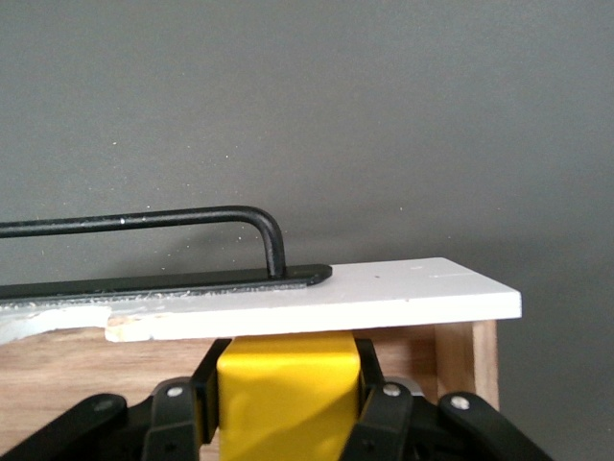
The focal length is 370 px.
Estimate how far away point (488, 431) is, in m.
0.094
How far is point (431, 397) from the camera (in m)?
0.192
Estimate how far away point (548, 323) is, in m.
0.314
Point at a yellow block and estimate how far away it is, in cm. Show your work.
Position in the image: (287, 394)
Opposite edges: (219, 400), (358, 396)
Span in the image = √((358 - 219)² + (400 - 396)²) = 139 px
True span ≈ 4.7 cm
Depth = focal length × true span / span in the image = 370 × 4.7 / 139 = 12.5 cm
